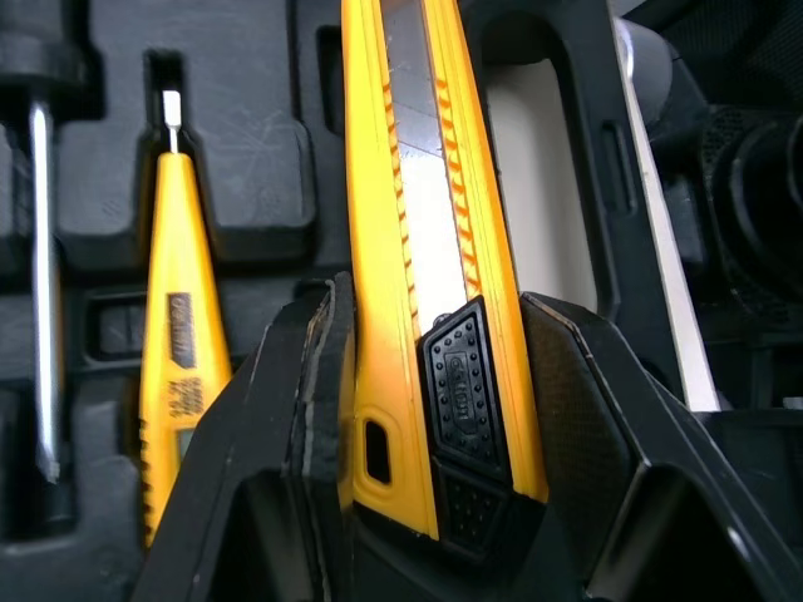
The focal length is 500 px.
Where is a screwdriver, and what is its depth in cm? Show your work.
Location: (185, 356)
Opposite edges: (147, 315), (221, 320)
Apparent span = √((221 − 147)² + (320 − 315)²) = 74 px
Actual span ≈ 1.4 cm
Depth = focal length × actual span / apparent span = 500 × 1.4 / 74 = 9.5 cm
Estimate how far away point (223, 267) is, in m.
0.103
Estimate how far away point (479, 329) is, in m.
0.088
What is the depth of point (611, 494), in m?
0.062
